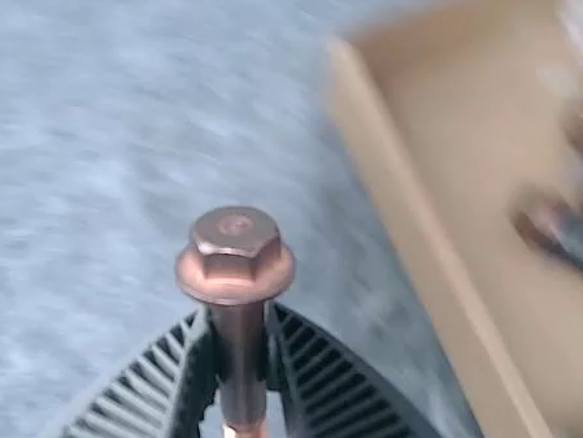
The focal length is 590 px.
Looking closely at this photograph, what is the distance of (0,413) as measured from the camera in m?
0.20

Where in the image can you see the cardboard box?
(443, 278)

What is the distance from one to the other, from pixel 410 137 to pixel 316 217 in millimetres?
50

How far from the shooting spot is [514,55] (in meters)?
0.25

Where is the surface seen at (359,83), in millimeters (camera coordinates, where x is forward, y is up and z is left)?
(194, 44, -22)

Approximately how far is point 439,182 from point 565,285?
61mm

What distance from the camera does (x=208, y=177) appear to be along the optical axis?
0.23 metres

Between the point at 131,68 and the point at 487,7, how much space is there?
0.451 ft

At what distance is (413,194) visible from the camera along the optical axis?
185 millimetres

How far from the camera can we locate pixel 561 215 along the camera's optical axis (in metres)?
0.22

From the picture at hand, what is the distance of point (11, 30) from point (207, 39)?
0.250ft

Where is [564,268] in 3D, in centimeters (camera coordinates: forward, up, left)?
(22.9, -1.9, -10.4)

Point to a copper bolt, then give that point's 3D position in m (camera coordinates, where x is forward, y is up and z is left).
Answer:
(236, 281), at (0.105, -0.011, 0.010)

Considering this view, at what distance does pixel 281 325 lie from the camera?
12.0 cm

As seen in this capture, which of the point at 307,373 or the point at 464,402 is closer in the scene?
the point at 307,373

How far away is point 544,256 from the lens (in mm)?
229

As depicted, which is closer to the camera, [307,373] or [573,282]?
[307,373]

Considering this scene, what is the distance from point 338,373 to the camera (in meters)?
0.11
